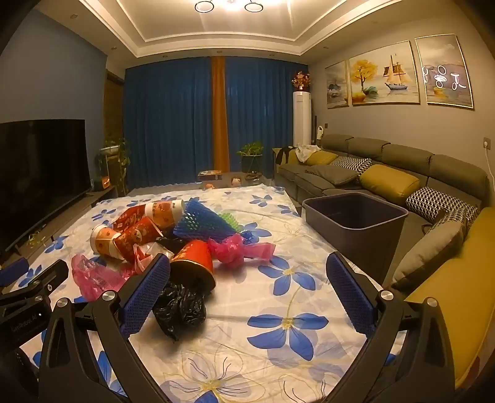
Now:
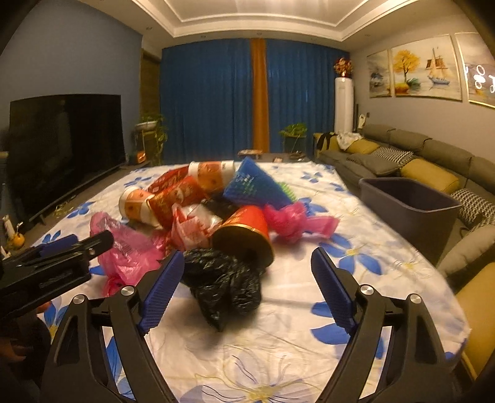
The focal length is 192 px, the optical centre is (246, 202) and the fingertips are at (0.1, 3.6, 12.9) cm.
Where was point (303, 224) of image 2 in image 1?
[242, 253]
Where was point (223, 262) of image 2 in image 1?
[172, 290]
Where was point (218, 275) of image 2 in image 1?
[169, 300]
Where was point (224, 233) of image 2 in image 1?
[174, 266]
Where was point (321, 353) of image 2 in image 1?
[255, 356]
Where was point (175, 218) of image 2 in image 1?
[136, 256]
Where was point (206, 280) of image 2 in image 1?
[161, 303]
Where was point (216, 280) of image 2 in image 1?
[168, 303]
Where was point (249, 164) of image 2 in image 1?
[193, 204]
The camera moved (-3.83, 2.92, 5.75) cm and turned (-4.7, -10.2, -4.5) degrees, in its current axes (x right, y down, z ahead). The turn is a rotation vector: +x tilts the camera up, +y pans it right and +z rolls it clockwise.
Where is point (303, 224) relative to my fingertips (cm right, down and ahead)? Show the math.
In image 1: (242, 253)
Lens distortion: too large to triangulate
Depth ≈ 27.4 cm
Right of the camera ≈ 8.5 cm
Down from the camera ≈ 3.3 cm
From the fingertips = (right, down, depth) − fingertips = (8.5, 3.3, 27.4) − (0.1, 3.6, 12.9) = (8.4, -0.3, 14.5) cm
Is that point where the fingertips would close? no
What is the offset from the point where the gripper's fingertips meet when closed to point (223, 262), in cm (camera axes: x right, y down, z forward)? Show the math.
In image 1: (172, 290)
Lens distortion: too large to triangulate
Depth ≈ 18.1 cm
Right of the camera ≈ -2.3 cm
Down from the camera ≈ 5.9 cm
From the fingertips = (right, down, depth) − fingertips = (-2.3, 5.9, 18.1) − (0.1, 3.6, 12.9) = (-2.4, 2.3, 5.2) cm
Is that point where the fingertips would close? no
